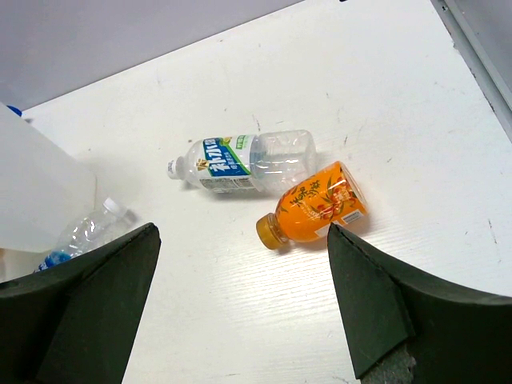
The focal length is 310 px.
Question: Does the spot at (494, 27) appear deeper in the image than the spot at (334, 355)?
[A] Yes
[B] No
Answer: [A]

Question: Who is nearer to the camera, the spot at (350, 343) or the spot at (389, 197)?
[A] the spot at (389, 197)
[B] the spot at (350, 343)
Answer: [B]

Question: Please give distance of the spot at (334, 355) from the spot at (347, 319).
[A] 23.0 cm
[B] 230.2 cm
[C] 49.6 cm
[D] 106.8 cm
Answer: [A]

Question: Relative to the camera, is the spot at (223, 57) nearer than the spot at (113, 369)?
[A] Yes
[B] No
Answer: [B]

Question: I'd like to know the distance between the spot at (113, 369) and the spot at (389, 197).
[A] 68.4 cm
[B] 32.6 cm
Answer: [B]

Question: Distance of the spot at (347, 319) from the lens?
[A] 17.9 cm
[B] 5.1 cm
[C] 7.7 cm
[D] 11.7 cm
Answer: [D]

